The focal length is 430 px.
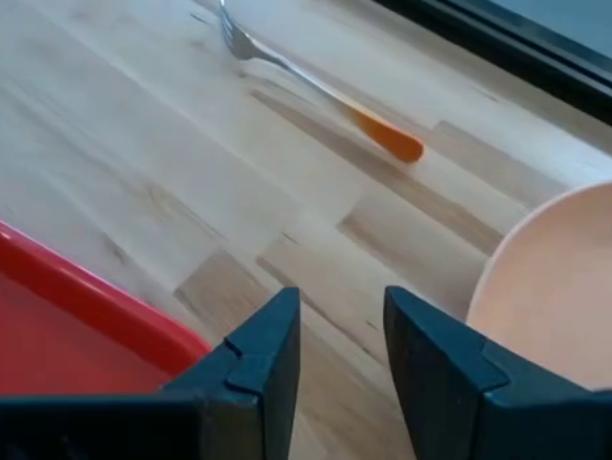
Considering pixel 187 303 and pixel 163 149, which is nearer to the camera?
pixel 187 303

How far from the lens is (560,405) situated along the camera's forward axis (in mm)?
44

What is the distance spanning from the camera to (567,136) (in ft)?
0.950

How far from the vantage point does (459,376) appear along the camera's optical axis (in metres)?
0.065

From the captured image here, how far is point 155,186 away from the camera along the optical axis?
0.882ft

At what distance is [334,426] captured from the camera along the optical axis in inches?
8.17

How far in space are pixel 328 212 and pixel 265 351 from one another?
19.5cm

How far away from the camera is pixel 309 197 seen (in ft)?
0.874

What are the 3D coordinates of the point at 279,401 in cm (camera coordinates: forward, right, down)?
(7.1, -0.4, 2.8)

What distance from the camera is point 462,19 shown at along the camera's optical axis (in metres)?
0.319

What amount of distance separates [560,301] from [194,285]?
204mm

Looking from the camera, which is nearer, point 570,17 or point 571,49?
point 571,49

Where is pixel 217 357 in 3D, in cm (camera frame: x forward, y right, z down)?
(6.8, -1.4, 2.0)

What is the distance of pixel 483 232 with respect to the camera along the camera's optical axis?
0.841 feet

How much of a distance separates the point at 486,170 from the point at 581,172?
0.204ft

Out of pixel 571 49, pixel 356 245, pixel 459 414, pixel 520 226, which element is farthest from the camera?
pixel 571 49

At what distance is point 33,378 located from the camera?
8.44 inches

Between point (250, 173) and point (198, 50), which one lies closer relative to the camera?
point (250, 173)

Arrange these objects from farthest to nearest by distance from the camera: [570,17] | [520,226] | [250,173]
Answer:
[570,17], [250,173], [520,226]

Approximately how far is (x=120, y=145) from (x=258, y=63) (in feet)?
0.383

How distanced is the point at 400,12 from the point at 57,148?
27.6 cm

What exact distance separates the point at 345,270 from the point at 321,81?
0.484 ft

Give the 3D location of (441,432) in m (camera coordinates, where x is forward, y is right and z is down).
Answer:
(0.073, 0.023, 0.035)
